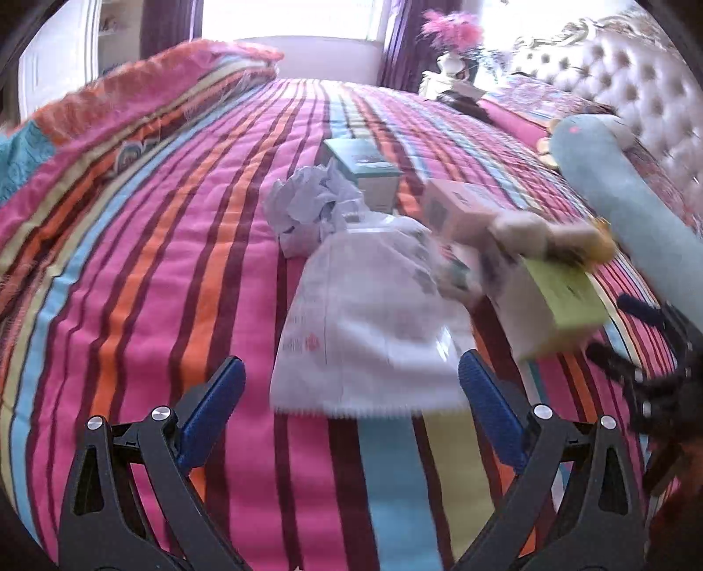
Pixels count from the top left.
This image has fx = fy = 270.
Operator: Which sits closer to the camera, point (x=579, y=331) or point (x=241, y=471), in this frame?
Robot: point (x=241, y=471)
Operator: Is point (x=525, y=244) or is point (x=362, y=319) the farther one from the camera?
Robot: point (x=525, y=244)
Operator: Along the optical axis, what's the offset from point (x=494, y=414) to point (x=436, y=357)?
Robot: about 4.9 cm
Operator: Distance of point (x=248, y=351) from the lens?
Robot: about 14.5 cm
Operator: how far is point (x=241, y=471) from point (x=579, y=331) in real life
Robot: about 22.0 cm
